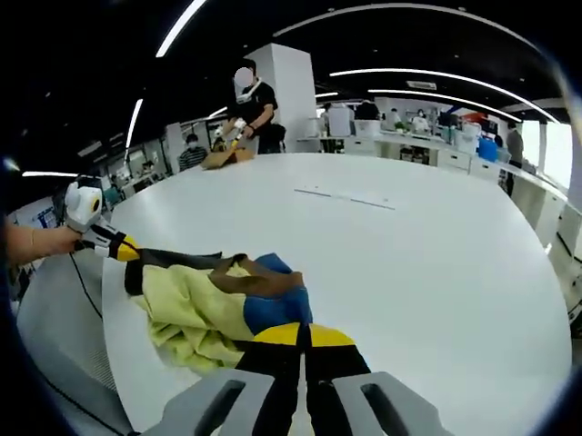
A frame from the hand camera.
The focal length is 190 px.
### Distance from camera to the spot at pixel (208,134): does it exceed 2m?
yes

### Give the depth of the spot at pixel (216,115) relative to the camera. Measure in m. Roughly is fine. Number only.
4.9

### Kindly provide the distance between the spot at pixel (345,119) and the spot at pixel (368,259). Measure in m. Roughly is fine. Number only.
2.5

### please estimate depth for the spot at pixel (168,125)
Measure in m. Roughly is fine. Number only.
4.2

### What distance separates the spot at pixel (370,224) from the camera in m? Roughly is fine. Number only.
0.3

